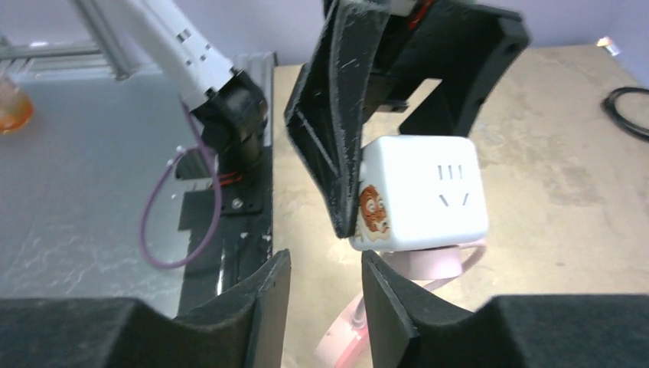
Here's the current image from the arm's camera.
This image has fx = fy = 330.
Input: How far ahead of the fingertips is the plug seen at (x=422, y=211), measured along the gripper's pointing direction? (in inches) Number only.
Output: 0.7
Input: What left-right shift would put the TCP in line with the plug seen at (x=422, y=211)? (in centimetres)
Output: right by 4.6
